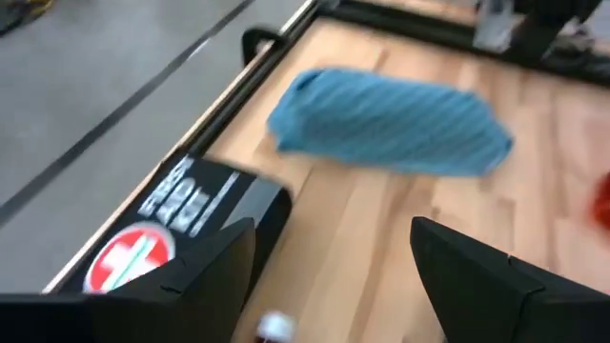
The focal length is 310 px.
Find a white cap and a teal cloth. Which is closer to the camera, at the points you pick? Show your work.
White cap: at (276, 327), depth ≈ 24.8 cm
Teal cloth: at (356, 117), depth ≈ 34.6 cm
Compare the depths: 24.8 < 34.6
Closer: white cap
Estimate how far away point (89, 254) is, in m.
0.250
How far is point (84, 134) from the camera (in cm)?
157.7
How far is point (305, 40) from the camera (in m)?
0.534
